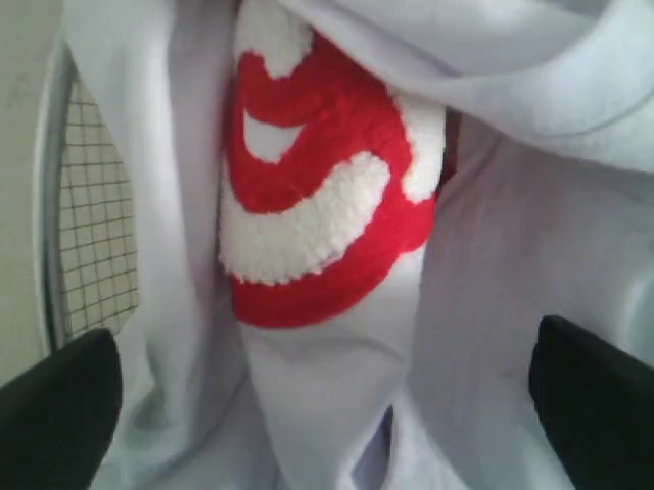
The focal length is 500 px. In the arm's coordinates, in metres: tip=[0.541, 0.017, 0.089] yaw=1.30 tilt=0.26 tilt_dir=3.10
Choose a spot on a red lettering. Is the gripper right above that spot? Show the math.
Red lettering: at (319, 298)
Spot straight below the gripper: (323, 357)
Gap right in the picture ~ 0.000 m
Gap up in the picture ~ 0.016 m
Picture right, in the arm's axes = (cos(yaw), sin(yaw)) = (cos(1.30), sin(1.30)) = (0.267, 0.964)
Picture up, in the arm's axes = (-sin(yaw), cos(yaw)) = (-0.964, 0.267)
Move = gap right * picture right + gap up * picture up = 0.000 * (0.267, 0.964) + 0.016 * (-0.964, 0.267) = (-0.015, 0.004) m
New position = tip + move = (0.541, 0.017) + (-0.015, 0.004) = (0.526, 0.021) m
Distance to move = sqrt((-0.015)**2 + 0.004**2) = 0.016 m
Lined up (within 0.02 m)? 0.016 < 0.02, so yes
